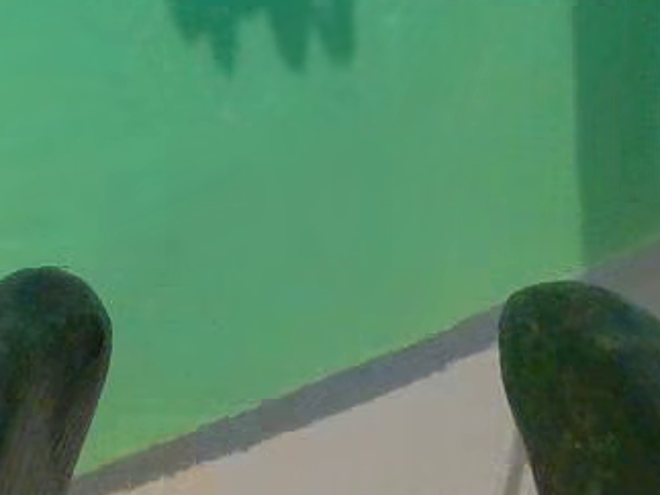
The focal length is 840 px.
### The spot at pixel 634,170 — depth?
12.0 in.

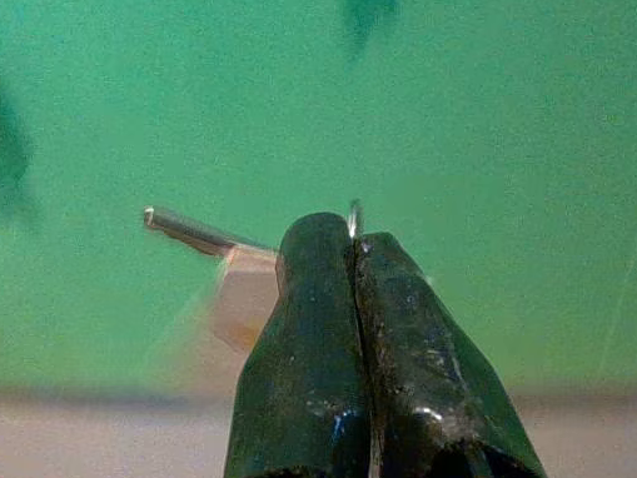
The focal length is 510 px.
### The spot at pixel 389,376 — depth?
2.5 in.

